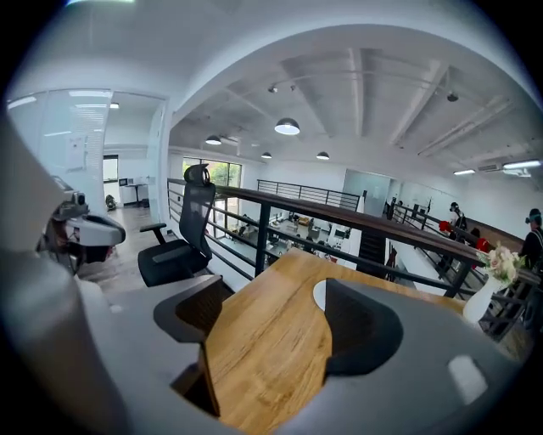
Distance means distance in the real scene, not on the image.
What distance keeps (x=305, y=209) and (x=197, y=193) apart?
0.812m

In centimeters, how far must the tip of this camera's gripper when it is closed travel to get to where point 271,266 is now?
41.0

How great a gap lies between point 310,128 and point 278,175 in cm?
282.2

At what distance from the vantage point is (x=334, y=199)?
221.73 inches

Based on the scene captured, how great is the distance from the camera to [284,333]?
23.8cm

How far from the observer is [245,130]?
496.2 centimetres

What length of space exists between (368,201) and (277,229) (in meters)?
5.920

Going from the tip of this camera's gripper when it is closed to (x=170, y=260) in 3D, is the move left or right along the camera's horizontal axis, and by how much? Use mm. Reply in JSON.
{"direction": "left", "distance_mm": 557}

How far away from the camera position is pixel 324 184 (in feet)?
18.510

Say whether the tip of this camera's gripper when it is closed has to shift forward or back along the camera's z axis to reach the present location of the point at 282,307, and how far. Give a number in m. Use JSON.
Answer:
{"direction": "forward", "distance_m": 0.204}

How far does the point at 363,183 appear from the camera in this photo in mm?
4859

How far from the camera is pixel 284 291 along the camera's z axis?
0.369 meters

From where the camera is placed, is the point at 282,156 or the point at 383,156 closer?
the point at 383,156

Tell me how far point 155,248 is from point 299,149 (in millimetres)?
6389

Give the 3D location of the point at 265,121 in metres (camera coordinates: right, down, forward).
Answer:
(-0.308, -3.616, 4.338)

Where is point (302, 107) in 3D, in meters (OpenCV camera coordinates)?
(0.922, -3.373, 3.275)

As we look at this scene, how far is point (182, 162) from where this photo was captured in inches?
177.75

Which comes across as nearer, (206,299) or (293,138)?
(206,299)

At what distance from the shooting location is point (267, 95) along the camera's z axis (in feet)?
9.301

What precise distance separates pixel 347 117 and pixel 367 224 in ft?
15.972

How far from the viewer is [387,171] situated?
4.081 metres

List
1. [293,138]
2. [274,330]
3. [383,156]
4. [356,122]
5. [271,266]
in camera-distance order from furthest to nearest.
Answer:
1. [293,138]
2. [383,156]
3. [356,122]
4. [271,266]
5. [274,330]

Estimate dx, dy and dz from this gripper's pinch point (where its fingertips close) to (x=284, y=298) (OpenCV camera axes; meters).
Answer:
(0.042, 0.197, 0.236)

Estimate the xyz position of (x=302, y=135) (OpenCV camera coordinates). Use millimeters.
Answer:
(1361, -3679, 5306)

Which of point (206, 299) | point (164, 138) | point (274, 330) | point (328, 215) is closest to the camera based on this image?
point (206, 299)

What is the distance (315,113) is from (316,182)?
3025 millimetres

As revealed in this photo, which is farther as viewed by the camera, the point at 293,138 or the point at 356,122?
the point at 293,138
